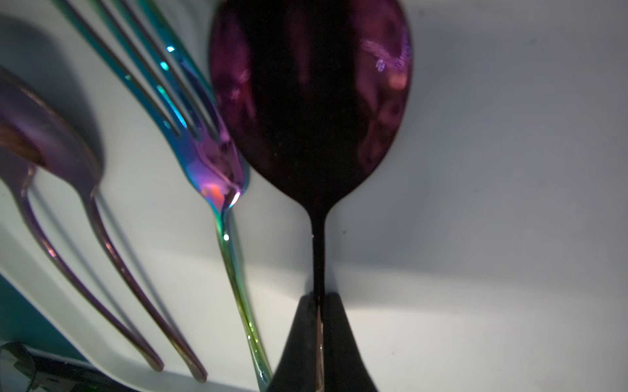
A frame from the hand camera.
Question: Tell me the distance from the viewpoint to the surface at (106, 343).
A: 15.5 centimeters
B: 54.0 centimeters
C: 28.9 centimeters
Answer: A

Question: Please tell me the depth of the surface at (446, 257) as seen from the camera.
A: 13.1 centimeters
B: 40.0 centimeters
C: 22.9 centimeters
D: 7.5 centimeters
Answer: D

Question: Going by depth from the camera, is the surface at (108, 296) the nearer one relative to the surface at (112, 90)?
A: Yes
B: No
Answer: B

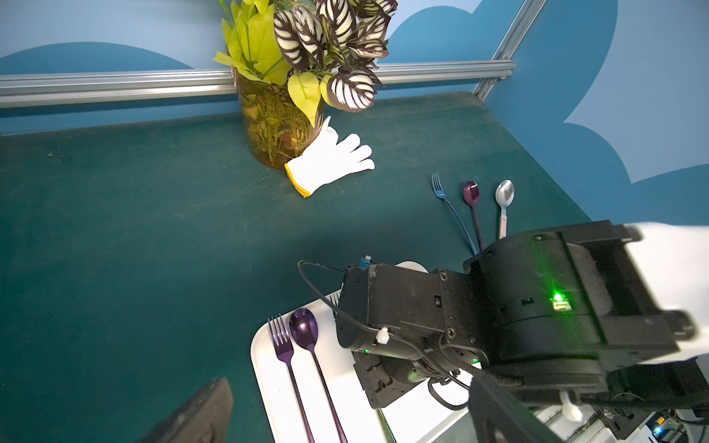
Question: Tell me the distance from the viewpoint to the surface at (561, 124).
A: 129.7 centimeters
B: 17.2 centimeters
C: 66.1 centimeters
D: 33.7 centimeters
Answer: C

Question: Please tell me the depth of the surface at (471, 74) as seen from the camera.
A: 67.7 centimeters
B: 136.1 centimeters
Answer: A

Question: Going by depth from the camera, is the surface at (237, 209) the nearer one relative to the surface at (347, 335)?
A: No
B: Yes
Answer: A

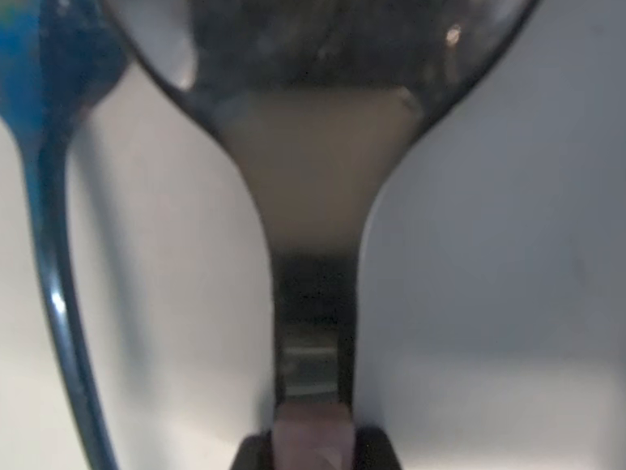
Question: Tell me the distance from the viewpoint to the surface at (243, 198).
A: 3.6 centimeters
B: 7.3 centimeters
Answer: B

Question: Please tell me the depth of the surface at (166, 194) as seen from the camera.
A: 15.1 centimeters
B: 3.7 centimeters
C: 7.5 centimeters
Answer: C

